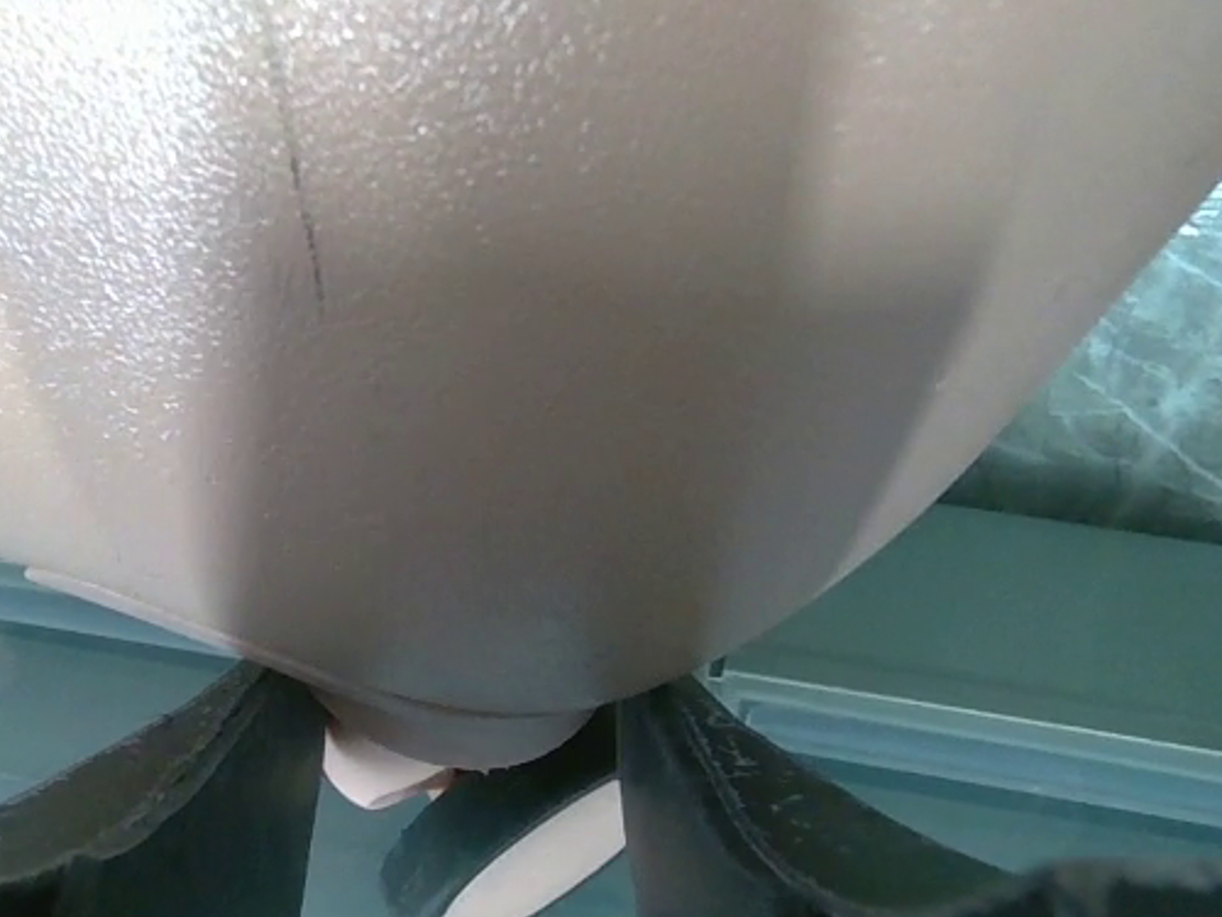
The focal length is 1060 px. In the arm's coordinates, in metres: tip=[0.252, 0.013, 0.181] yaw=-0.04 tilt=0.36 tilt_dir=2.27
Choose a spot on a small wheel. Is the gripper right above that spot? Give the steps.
Small wheel: pixel (514, 835)
Spot straight below the gripper: (479, 634)
Offset right in the image ≈ 0.010 m
Offset up in the image ≈ -0.019 m
Image right, in the arm's axes = (cos(yaw), sin(yaw)) = (cos(-0.04), sin(-0.04)) = (0.999, -0.040)
Image up, in the arm's axes = (-sin(yaw), cos(yaw)) = (0.040, 0.999)
Move = offset right * image right + offset up * image up = 0.010 * (0.999, -0.040) + (-0.019) * (0.040, 0.999) = (0.009, -0.019) m
Goal = tip + move = (0.252, 0.013) + (0.009, -0.019) = (0.261, -0.006) m
Length of the move = sqrt(0.009^2 + (-0.019)^2) = 0.021 m
Lined up (within 0.02 m)? 0.021 >= 0.02, so no
